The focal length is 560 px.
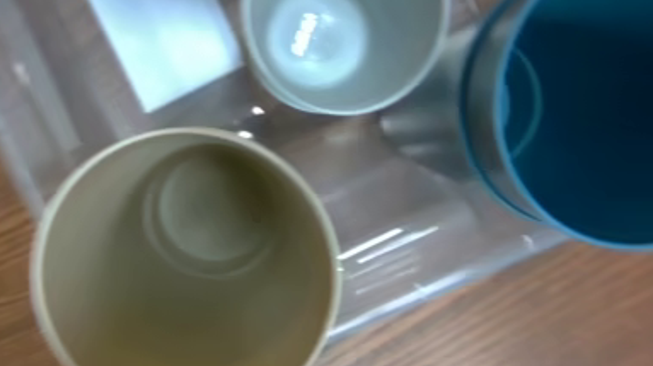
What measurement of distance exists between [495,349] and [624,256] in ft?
0.350

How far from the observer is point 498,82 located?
165 millimetres

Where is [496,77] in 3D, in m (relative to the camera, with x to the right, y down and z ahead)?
(0.047, -0.029, 0.166)

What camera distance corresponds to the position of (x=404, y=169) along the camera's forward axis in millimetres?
374

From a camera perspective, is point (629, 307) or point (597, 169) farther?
point (629, 307)

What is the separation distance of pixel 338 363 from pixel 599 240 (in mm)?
250

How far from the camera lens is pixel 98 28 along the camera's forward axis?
33.8cm

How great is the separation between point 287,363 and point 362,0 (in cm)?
18.5

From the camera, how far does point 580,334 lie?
405 mm

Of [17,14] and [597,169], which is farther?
[17,14]

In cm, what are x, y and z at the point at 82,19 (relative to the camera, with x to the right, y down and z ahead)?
(-15.2, -10.2, 33.6)

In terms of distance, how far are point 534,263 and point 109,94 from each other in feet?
0.998

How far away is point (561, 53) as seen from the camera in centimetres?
27.5

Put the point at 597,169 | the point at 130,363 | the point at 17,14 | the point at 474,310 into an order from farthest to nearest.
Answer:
the point at 474,310 > the point at 17,14 > the point at 597,169 > the point at 130,363

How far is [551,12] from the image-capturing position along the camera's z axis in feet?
0.804

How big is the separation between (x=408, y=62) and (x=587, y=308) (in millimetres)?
255

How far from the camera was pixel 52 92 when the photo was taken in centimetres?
33.9

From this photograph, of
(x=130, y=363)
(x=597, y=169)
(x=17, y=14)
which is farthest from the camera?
(x=17, y=14)

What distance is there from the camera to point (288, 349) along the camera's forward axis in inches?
7.06

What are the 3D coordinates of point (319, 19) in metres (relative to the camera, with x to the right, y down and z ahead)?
(-0.005, -0.084, 0.295)

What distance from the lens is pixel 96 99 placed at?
13.50 inches

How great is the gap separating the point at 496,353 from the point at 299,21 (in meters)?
0.265
